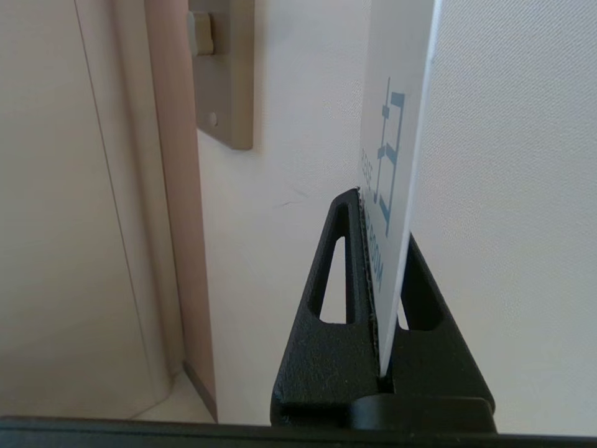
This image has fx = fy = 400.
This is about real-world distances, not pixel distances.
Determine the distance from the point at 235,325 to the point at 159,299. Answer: Approximately 0.472 meters.
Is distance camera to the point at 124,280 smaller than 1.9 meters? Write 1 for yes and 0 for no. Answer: 1
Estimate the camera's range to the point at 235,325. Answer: The depth is 0.525 meters.
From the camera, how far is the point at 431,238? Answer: It's roughly 0.233 meters from the lens.
